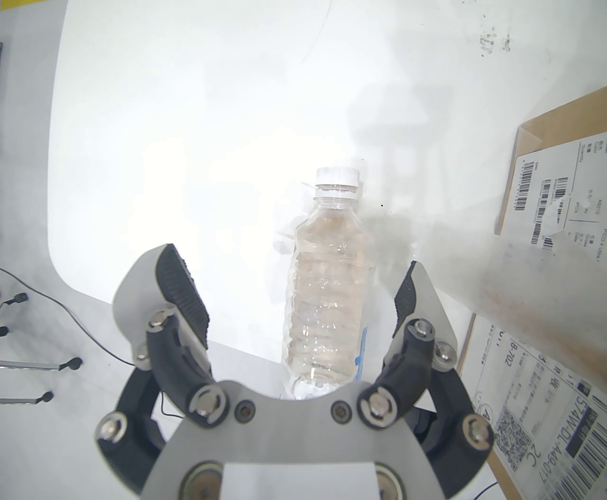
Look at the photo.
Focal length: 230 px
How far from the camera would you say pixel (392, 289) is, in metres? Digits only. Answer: 0.198
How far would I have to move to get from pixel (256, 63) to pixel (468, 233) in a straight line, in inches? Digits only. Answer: 8.7
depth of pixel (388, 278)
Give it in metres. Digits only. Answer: 0.196
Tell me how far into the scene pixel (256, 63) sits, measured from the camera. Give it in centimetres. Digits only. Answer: 18.0
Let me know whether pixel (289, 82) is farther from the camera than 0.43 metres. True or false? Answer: False.
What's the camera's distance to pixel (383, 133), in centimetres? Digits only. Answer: 17.5
